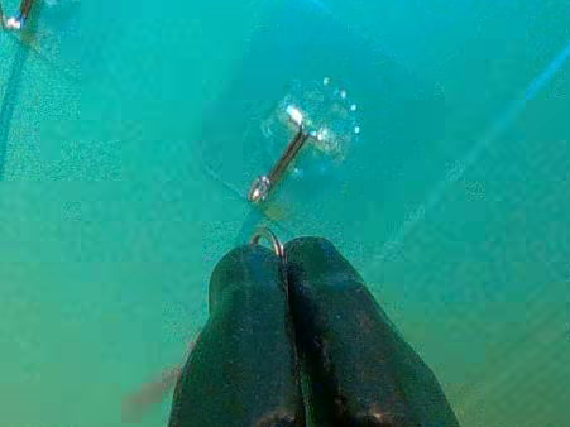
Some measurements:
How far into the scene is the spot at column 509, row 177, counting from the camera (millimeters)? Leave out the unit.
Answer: 140
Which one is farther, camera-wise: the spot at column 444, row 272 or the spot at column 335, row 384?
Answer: spot at column 444, row 272
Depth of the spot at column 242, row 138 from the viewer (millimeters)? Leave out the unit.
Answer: 150
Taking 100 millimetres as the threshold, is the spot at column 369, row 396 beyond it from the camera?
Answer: No.
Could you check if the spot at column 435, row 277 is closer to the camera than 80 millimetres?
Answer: No.
